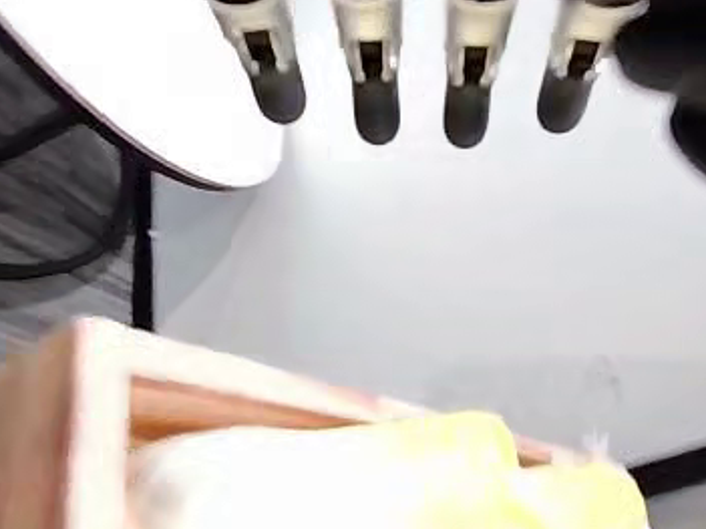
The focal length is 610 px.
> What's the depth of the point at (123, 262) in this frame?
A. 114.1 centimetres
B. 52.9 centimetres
A
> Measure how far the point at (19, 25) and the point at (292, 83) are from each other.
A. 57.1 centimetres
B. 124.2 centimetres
A
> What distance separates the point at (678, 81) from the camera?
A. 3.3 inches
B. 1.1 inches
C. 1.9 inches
A
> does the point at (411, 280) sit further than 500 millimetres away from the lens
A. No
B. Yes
B
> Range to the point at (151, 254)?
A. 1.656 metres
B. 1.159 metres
B
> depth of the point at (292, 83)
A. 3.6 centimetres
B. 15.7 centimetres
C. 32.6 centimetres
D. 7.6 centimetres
B
